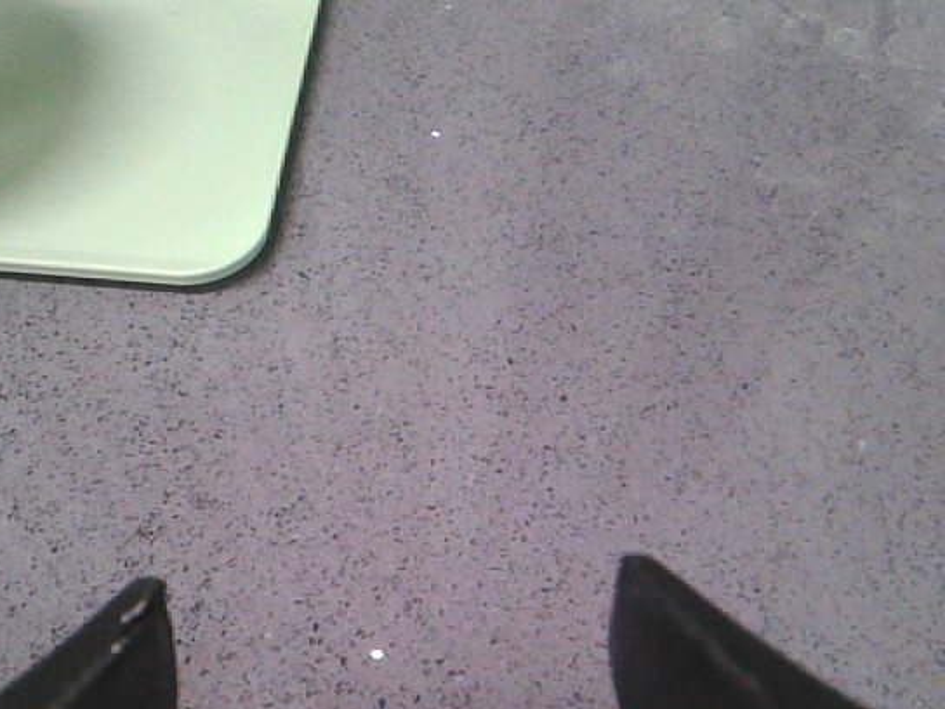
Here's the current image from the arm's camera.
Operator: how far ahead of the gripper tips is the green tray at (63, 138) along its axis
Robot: 34.2cm
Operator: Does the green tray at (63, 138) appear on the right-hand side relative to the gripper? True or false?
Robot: false
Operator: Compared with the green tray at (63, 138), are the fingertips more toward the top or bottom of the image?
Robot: bottom
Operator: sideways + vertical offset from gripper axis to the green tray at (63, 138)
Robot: 16.3cm left, 4.1cm up
